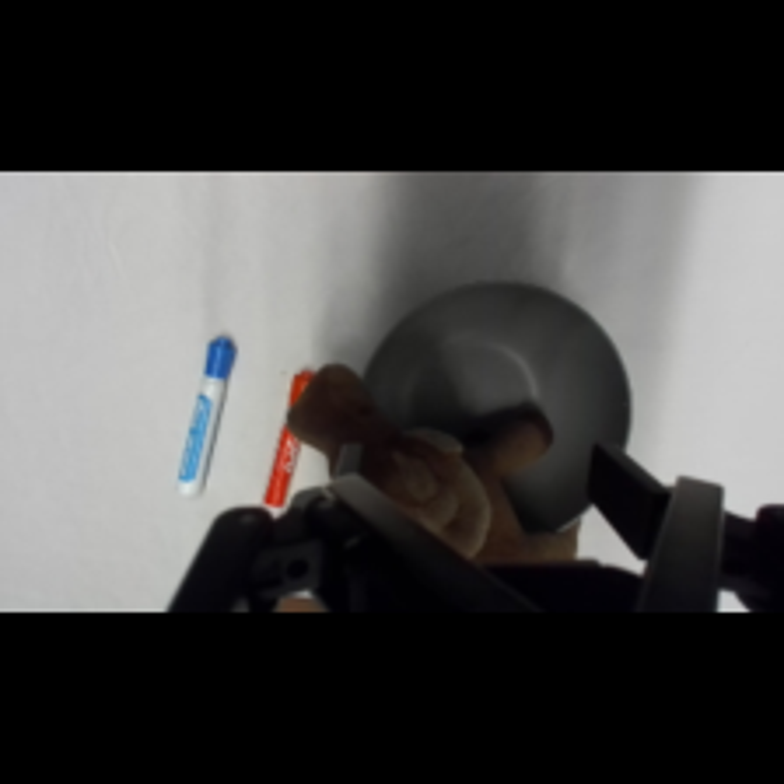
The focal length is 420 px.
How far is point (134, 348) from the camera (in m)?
0.321
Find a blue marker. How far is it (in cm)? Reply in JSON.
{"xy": [222, 355], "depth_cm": 31.3}
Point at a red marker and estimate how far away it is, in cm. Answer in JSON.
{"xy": [288, 453], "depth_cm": 32.1}
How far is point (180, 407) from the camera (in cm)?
32.9
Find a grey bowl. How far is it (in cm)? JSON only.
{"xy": [470, 362], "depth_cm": 32.0}
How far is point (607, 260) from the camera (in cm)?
31.3
